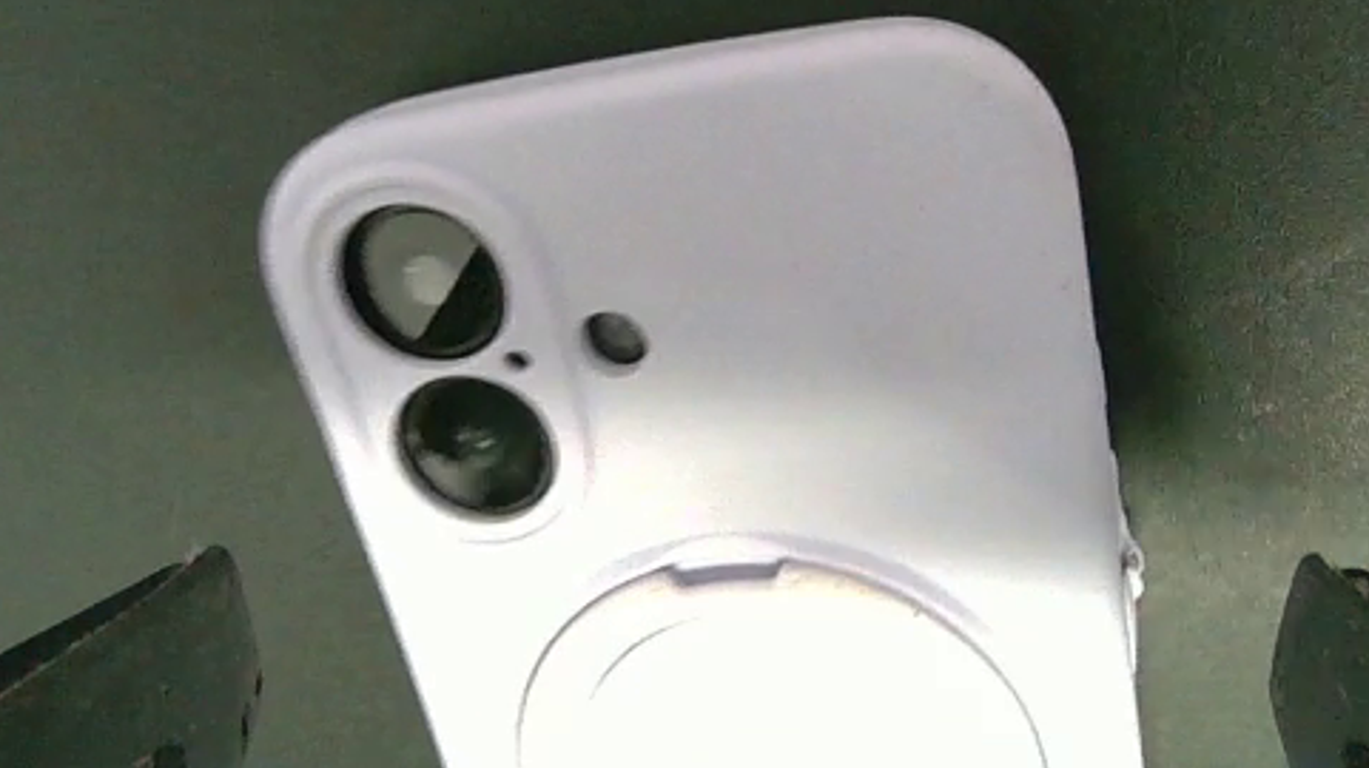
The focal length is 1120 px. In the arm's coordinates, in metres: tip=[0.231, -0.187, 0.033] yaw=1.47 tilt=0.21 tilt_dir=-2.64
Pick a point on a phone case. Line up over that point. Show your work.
Phone case: pixel (795, 647)
Going straight down, the gripper lands at: (782, 543)
Offset right in the image ≈ 0.001 m
Offset up in the image ≈ -0.012 m
Image right, in the arm's axes = (cos(yaw), sin(yaw)) = (cos(1.47), sin(1.47)) = (0.101, 0.995)
Image up, in the arm's axes = (-sin(yaw), cos(yaw)) = (-0.995, 0.101)
Move = offset right × image right + offset up × image up = 0.001 × (0.101, 0.995) + (-0.012) × (-0.995, 0.101) = (0.012, 0.000) m
Goal = tip + move = (0.231, -0.187) + (0.012, 0.000) = (0.243, -0.187) m
Distance to move = √(0.012² + 0.000²) = 0.012 m
Lined up to begin with (within 0.02 m)? 0.012 < 0.02, so yes
